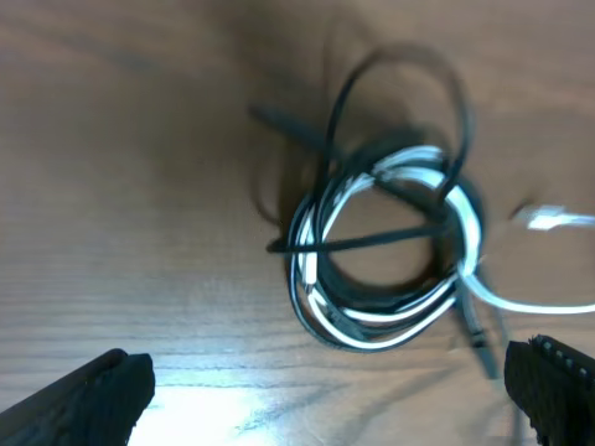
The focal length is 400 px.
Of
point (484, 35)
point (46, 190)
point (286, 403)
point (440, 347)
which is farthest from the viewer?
point (484, 35)

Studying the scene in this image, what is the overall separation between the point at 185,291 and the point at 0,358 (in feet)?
0.287

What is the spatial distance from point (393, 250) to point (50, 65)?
8.34 inches

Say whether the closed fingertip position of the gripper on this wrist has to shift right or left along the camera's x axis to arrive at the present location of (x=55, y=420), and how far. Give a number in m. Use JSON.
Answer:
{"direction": "left", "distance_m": 0.048}

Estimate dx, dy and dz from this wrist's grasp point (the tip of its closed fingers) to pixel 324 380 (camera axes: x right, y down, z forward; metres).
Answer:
(0.010, 0.058, 0.139)

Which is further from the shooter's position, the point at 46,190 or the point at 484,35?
the point at 484,35

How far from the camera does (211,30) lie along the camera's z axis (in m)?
0.230

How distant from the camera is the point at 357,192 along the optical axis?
245mm

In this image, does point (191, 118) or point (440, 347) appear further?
point (440, 347)

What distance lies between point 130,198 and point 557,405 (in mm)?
202

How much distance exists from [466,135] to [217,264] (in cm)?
18.3

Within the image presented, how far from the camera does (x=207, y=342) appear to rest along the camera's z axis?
22.1 centimetres

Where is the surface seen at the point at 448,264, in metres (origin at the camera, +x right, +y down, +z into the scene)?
(0.099, 0.027, 0.257)

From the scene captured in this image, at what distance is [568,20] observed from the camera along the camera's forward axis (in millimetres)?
292

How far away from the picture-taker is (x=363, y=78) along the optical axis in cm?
25.0

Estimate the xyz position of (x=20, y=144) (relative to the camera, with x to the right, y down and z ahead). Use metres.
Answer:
(-0.135, -0.039, 0.206)

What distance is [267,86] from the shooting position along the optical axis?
0.236 m

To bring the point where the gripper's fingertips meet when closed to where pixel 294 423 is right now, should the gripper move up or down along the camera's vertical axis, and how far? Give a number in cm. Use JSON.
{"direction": "down", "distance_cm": 8.0}

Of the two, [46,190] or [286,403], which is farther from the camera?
[286,403]

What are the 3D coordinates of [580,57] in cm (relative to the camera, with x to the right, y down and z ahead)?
(21.8, -12.8, 29.3)

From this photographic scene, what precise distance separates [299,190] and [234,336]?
90 mm

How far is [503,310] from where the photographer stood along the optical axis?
26.5 cm

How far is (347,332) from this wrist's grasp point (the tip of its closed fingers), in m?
0.142

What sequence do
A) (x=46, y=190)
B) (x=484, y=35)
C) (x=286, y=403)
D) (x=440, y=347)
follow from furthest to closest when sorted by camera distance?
(x=484, y=35), (x=440, y=347), (x=286, y=403), (x=46, y=190)

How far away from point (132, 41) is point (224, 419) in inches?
8.24

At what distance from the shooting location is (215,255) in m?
0.224

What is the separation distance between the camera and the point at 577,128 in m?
0.288
